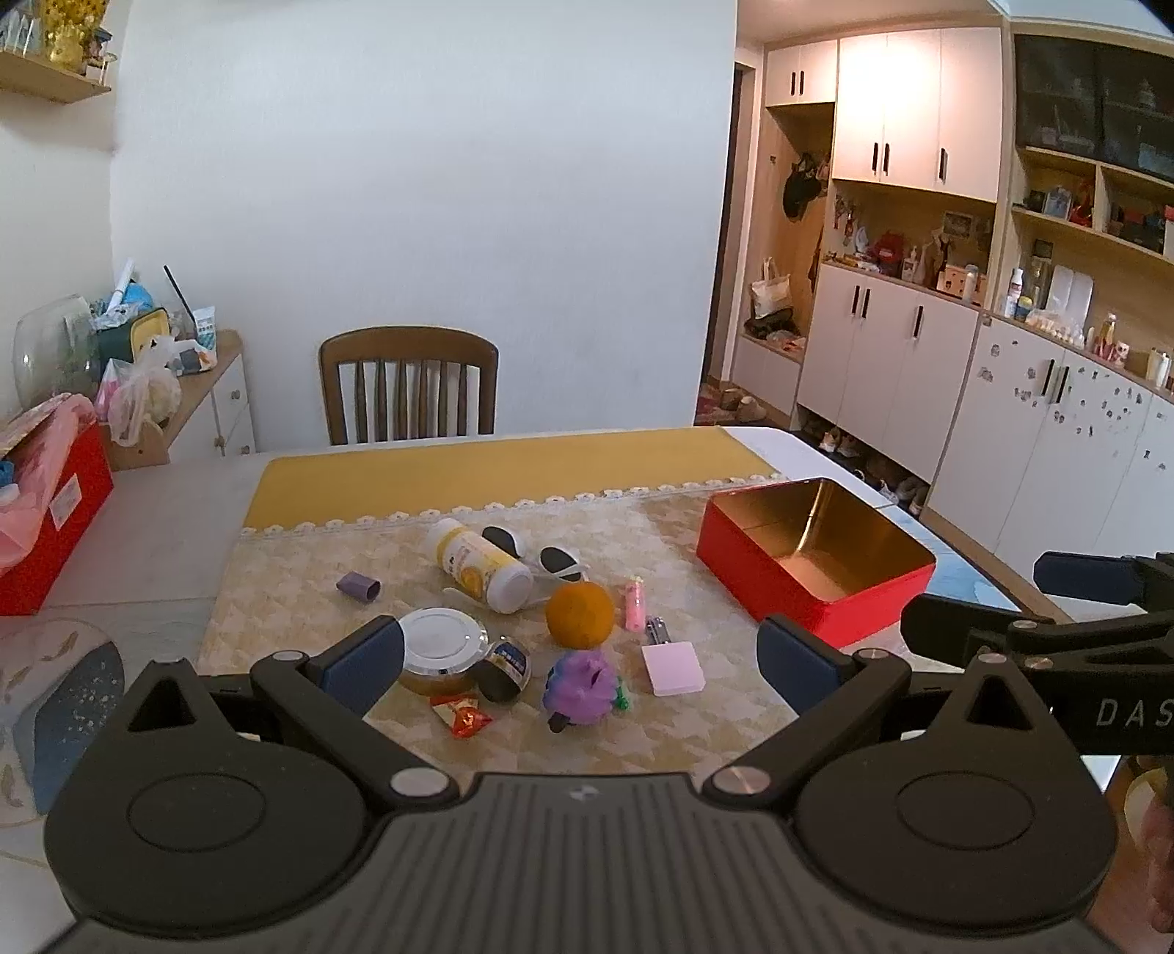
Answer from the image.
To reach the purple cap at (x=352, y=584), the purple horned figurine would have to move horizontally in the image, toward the left.
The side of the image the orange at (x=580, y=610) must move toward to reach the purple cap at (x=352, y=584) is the left.
